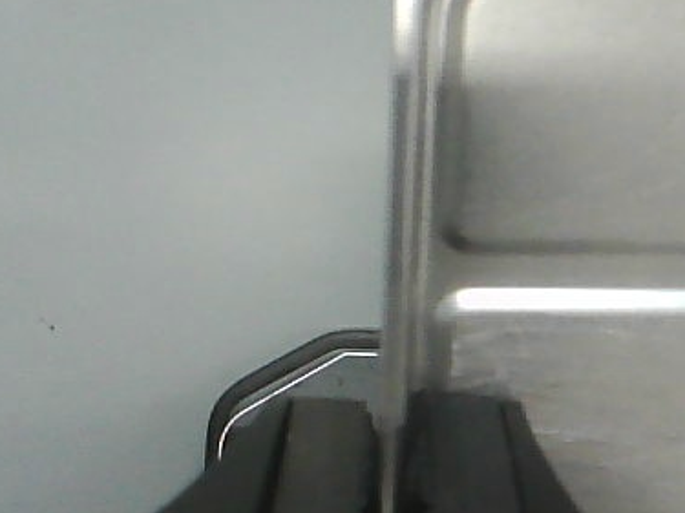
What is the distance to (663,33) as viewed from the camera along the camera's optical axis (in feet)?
0.374

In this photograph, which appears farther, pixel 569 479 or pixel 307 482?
pixel 569 479

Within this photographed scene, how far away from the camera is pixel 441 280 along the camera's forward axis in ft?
0.398

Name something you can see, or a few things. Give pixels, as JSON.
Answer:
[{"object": "grey floor", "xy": [72, 201]}]

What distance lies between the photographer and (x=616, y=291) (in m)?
0.121

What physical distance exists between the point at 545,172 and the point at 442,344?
2.7 cm

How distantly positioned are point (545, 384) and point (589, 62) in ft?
0.143

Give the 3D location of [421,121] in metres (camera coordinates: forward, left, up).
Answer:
(0.111, -0.010, 0.017)

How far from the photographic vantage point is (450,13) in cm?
11.1

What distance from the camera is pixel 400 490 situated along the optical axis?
104 mm

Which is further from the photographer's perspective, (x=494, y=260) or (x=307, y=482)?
(x=494, y=260)

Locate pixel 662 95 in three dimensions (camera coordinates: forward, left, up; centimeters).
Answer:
(11.6, -4.2, 2.1)

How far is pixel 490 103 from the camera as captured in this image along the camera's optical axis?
0.114 meters

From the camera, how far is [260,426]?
111 mm

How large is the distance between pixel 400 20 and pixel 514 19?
1.4cm

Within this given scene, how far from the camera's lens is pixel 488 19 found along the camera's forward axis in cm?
11.2
